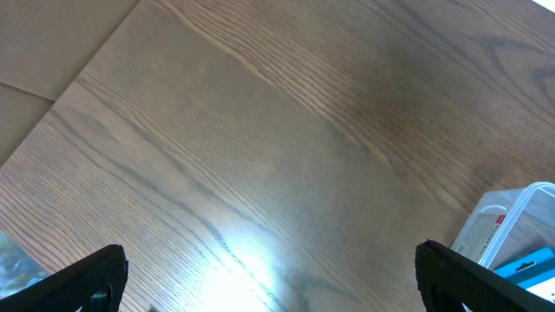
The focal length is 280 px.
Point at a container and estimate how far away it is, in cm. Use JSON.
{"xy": [507, 230], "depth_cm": 30.7}
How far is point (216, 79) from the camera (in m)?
0.462
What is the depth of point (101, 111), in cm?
46.9
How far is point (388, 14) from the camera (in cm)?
45.6
